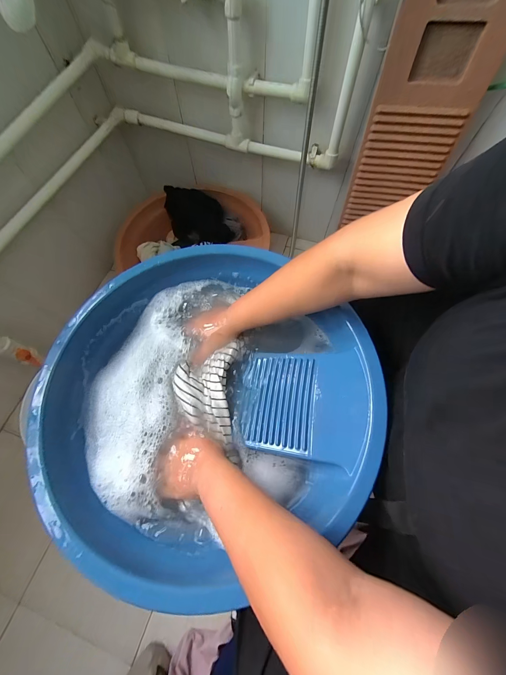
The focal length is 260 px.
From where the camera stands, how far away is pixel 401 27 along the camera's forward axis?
17.90 inches

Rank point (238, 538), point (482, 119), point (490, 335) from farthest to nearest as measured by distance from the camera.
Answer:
point (482, 119) > point (238, 538) > point (490, 335)

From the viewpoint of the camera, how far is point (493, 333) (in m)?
0.20

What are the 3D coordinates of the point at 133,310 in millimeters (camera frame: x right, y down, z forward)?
(-221, -50, 479)

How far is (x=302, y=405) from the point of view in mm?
399

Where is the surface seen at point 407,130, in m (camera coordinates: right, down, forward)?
(0.331, -0.442, 0.555)

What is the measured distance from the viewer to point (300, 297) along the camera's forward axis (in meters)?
0.35

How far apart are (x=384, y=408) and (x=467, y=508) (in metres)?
0.20

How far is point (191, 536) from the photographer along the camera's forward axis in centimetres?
34.9

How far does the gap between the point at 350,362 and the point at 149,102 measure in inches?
36.41

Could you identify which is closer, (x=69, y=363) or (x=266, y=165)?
(x=69, y=363)

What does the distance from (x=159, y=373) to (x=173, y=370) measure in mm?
24

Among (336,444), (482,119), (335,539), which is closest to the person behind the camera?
(335,539)

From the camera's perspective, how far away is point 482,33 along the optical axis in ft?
1.45

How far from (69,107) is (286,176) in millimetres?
613

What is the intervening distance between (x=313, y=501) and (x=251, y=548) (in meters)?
0.13

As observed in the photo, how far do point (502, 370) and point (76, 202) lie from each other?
1001 millimetres

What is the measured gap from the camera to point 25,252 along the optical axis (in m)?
0.72

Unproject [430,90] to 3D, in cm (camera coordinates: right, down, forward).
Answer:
(34.3, -47.8, 50.3)

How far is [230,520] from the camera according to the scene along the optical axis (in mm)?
271

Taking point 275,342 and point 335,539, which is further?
point 275,342

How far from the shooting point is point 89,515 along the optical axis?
33.4 centimetres

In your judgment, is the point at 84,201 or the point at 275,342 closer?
the point at 275,342
